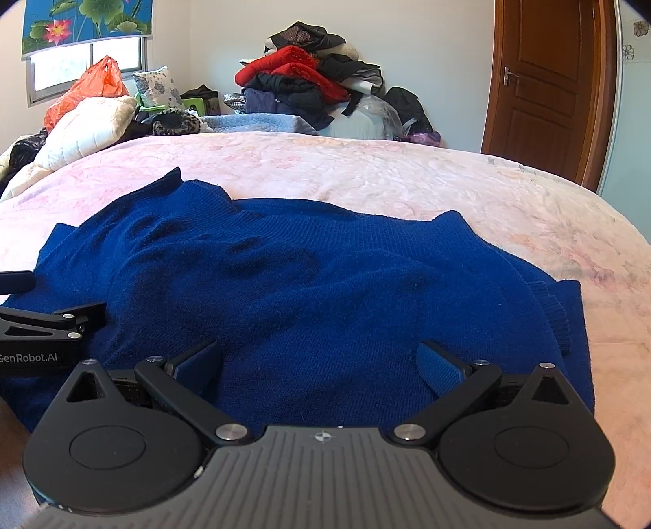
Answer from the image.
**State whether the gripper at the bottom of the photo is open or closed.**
Open

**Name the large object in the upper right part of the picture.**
A brown door

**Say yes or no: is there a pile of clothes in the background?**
Yes

**Along the viewing direction, how far away is the brown wooden door at (545, 81)? Answer in centimeters. No need to be exact. Write numbers in words.**
One hundred forty centimetres

